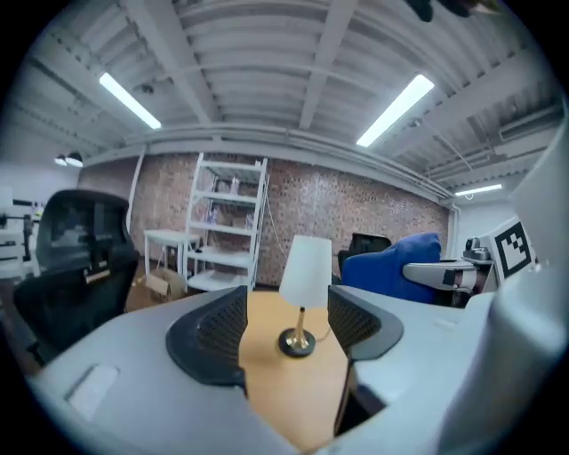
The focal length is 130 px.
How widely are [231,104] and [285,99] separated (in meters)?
0.878

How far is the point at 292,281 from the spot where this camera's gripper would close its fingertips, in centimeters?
24.6

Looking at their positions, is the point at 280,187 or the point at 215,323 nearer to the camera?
the point at 215,323

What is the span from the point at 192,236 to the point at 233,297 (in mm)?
2474

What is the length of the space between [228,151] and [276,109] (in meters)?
1.091

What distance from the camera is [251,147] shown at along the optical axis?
7.132 ft

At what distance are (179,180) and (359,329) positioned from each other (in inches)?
120.43

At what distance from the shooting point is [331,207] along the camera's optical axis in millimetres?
2368

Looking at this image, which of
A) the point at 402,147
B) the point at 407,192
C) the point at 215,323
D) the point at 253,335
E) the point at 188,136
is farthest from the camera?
the point at 407,192

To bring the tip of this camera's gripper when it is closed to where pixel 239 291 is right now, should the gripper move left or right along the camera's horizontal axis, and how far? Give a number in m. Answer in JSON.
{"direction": "left", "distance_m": 0.047}

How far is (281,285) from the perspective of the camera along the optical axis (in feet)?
1.170

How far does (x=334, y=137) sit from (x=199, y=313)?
2.826 metres

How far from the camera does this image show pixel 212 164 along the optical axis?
158.8cm

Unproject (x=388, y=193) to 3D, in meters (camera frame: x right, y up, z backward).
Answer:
(2.217, 0.659, -2.482)

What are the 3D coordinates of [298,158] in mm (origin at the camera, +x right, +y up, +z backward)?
(213, 1157, -2247)

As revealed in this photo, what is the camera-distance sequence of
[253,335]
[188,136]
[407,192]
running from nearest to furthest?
[253,335]
[188,136]
[407,192]

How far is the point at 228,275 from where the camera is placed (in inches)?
83.39

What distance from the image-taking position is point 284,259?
2281mm

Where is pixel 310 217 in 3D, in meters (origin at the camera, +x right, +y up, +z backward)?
(0.431, 0.109, -2.335)

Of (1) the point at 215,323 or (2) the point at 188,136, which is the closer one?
(1) the point at 215,323

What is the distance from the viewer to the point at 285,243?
229.1cm

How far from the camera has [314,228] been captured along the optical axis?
7.664 feet

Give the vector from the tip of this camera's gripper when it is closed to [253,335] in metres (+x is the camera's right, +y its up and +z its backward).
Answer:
(-0.126, -0.356, -0.288)

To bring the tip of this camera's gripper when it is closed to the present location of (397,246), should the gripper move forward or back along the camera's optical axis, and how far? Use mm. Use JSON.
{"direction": "forward", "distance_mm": 67}

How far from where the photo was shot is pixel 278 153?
7.272ft

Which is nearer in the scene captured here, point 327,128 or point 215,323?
point 215,323

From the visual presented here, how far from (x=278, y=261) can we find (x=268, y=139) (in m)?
2.079
